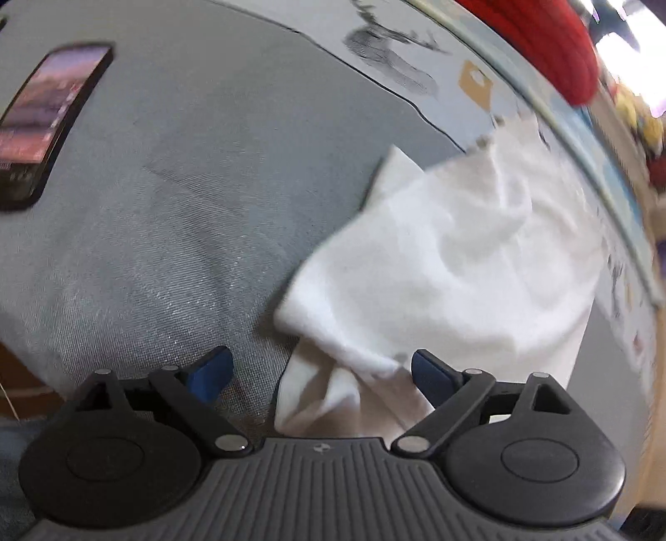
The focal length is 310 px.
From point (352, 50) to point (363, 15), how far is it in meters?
0.113

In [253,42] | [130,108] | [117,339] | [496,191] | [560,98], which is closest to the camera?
[117,339]

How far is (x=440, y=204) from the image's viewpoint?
221 mm

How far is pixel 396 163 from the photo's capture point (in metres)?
0.223

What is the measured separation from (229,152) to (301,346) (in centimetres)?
12.9

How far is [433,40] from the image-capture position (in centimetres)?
34.1

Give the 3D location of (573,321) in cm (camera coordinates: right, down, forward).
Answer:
(30.2, 4.6, 28.8)

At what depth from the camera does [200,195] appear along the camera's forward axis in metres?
0.171

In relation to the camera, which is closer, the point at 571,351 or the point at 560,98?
the point at 571,351

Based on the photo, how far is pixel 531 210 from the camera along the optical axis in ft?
0.927

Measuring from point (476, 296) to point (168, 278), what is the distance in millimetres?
207

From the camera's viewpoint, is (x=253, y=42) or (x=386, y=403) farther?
(x=253, y=42)

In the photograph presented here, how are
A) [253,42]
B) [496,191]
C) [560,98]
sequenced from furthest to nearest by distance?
[560,98], [496,191], [253,42]

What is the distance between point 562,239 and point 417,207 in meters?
0.259

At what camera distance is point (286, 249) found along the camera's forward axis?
0.184 m

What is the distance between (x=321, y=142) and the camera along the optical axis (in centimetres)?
21.3

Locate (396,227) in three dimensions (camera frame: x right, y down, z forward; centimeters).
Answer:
(4.7, -3.6, 19.8)

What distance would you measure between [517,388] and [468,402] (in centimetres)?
2.3

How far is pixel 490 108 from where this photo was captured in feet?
1.117

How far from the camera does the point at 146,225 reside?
15.5cm

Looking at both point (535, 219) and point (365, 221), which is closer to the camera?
point (365, 221)

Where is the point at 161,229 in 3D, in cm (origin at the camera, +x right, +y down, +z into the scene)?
(-9.2, -3.0, 15.9)

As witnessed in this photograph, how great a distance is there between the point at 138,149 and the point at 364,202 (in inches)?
6.22
